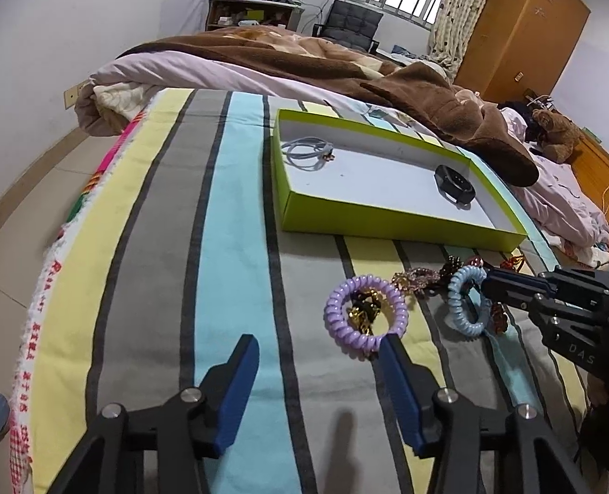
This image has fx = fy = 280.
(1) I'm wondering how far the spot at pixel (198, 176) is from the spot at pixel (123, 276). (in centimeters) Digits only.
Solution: 10.9
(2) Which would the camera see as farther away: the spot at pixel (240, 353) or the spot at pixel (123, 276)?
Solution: spot at pixel (123, 276)
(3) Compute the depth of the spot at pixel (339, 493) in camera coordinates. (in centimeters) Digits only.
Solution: 9.6
